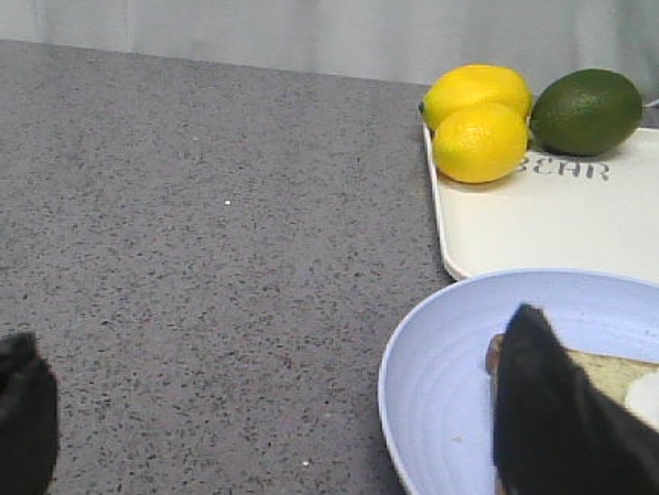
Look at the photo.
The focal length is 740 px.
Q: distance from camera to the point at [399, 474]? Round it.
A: Roughly 28 centimeters.
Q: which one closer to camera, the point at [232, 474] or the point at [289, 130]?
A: The point at [232, 474].
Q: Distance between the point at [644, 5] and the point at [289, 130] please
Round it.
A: Roughly 35 centimeters.
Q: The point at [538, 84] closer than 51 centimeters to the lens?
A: No.
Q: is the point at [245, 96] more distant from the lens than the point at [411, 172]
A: Yes.
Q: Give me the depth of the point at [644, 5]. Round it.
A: Roughly 68 centimeters.
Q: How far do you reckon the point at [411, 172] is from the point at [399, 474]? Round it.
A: Roughly 32 centimeters.
